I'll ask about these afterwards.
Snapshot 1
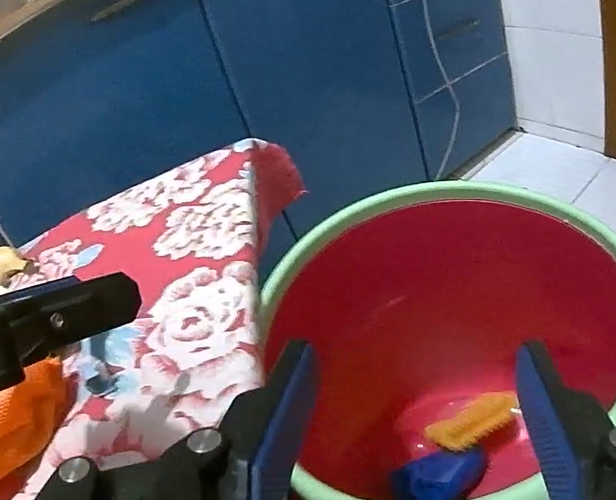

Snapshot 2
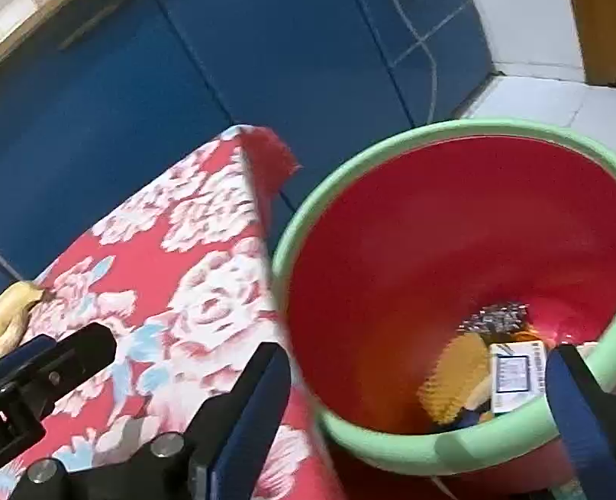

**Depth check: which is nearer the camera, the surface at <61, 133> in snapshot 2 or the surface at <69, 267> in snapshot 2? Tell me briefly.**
I'd say the surface at <69, 267> in snapshot 2.

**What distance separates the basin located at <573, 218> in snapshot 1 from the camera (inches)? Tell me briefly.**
10.4 in or so.

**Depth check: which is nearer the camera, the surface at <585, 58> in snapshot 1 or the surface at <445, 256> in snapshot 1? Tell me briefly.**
Pretty sure it's the surface at <445, 256> in snapshot 1.

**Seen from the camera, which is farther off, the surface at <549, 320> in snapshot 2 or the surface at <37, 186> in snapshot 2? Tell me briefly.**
The surface at <37, 186> in snapshot 2 is farther.

